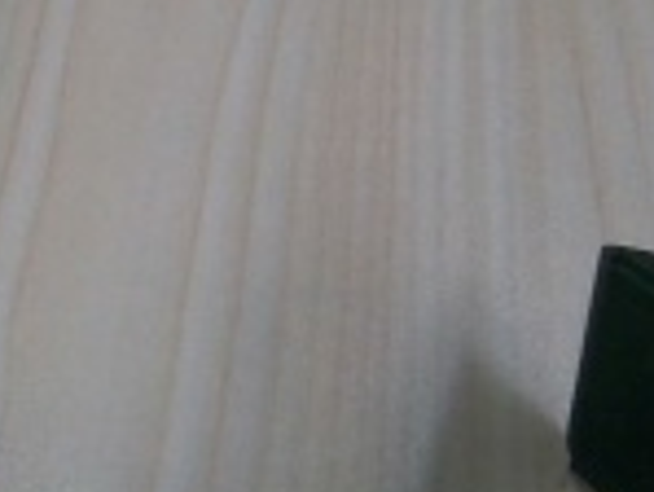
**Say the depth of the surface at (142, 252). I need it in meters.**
About 0.114 meters from the camera.

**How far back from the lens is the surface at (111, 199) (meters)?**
Looks like 0.117 meters.

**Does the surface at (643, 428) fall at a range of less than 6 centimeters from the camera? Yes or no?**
No

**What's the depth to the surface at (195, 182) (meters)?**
Somewhere near 0.121 meters.

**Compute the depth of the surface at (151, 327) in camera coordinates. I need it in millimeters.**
110 millimeters, roughly.

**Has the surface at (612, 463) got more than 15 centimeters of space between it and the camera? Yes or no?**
No

